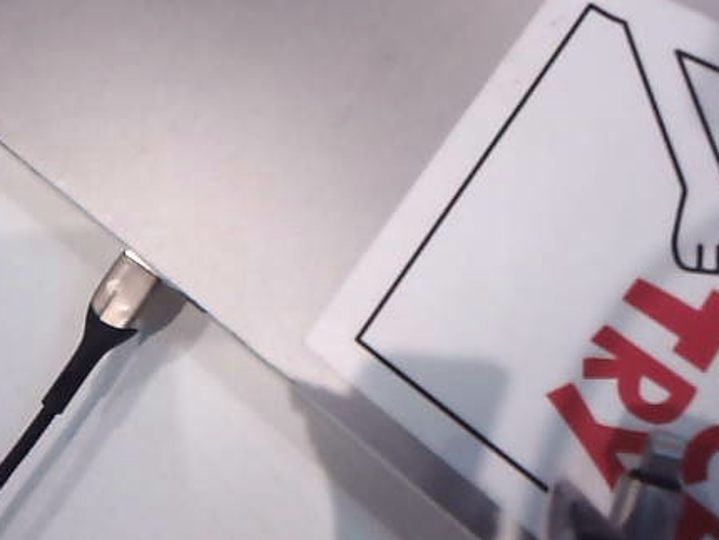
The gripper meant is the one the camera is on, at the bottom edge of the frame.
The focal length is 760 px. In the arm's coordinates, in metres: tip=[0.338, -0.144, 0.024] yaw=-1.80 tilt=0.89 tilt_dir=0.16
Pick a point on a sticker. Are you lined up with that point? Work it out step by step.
Sticker: at (569, 280)
Spot straight below the gripper: (409, 493)
Error right in the picture ≈ 0.036 m
Error up in the picture ≈ 0.037 m
Picture right, in the arm's axes = (cos(yaw), sin(yaw)) = (cos(-1.80), sin(-1.80)) = (-0.227, -0.974)
Picture up, in the arm's axes = (-sin(yaw), cos(yaw)) = (0.974, -0.227)
Move = error right × picture right + error up × picture up = 0.036 × (-0.227, -0.974) + 0.037 × (0.974, -0.227) = (0.028, -0.043) m
Target = tip + move = (0.338, -0.144) + (0.028, -0.043) = (0.366, -0.187) m
Length of the move = √(0.028² + (-0.043)²) = 0.051 m
Lined up (within 0.02 m)? 0.051 ≥ 0.02, so no
